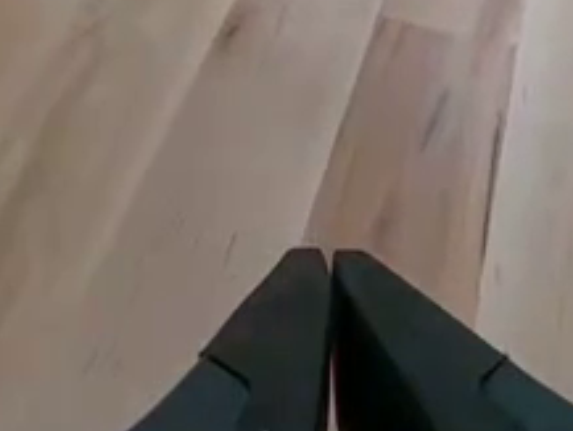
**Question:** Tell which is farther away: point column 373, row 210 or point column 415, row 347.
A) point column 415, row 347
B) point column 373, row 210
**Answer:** B)

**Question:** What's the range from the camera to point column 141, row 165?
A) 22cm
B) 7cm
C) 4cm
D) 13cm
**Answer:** A)

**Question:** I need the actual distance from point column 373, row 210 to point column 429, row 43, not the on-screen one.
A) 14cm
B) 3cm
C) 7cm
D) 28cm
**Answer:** C)

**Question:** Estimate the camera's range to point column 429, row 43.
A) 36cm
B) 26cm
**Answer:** B)

